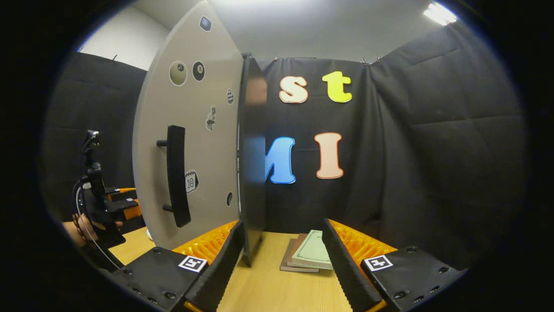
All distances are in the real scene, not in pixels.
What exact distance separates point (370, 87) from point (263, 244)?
1.191 metres

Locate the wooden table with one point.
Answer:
(267, 287)

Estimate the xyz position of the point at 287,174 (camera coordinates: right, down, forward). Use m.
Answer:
(0.059, 0.112, 0.868)

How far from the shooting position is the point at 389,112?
2.232 feet

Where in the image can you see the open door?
(196, 135)

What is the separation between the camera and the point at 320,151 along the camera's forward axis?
85.7 cm

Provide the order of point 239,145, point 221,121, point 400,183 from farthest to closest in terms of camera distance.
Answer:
point 400,183
point 239,145
point 221,121

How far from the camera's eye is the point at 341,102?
0.865m

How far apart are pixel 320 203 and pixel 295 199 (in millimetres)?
136

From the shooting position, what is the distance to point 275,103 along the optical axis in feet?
3.014

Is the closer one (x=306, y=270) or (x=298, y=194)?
(x=306, y=270)

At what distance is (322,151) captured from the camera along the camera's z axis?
2.805 feet

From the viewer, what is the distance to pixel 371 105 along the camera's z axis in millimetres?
806

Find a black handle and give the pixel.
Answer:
(177, 175)

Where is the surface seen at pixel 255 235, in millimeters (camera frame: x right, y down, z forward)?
(-85, 347, 544)

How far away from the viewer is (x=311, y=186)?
2.783ft

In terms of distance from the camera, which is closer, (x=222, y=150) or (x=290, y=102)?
(x=222, y=150)

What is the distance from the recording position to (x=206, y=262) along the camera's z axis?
68 mm

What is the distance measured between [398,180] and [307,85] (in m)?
0.813

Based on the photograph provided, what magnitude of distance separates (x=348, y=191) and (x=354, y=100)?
0.615 m
